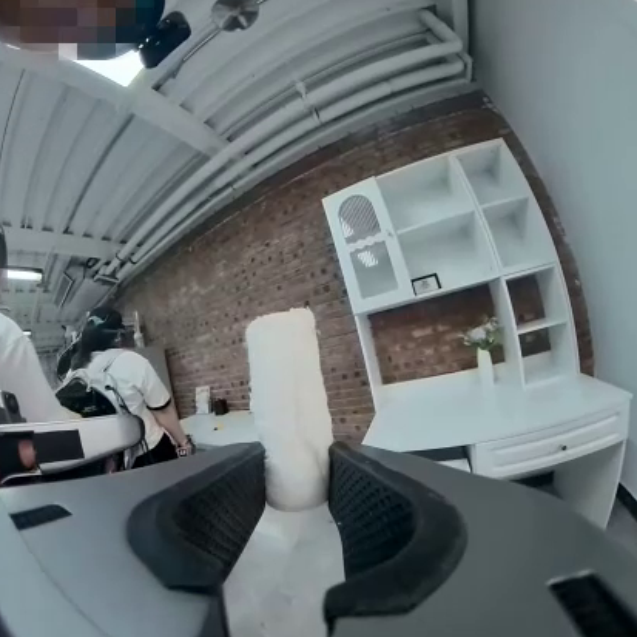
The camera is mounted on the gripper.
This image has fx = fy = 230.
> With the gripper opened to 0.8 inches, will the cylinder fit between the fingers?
no
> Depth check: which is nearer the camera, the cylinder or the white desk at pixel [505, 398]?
the cylinder
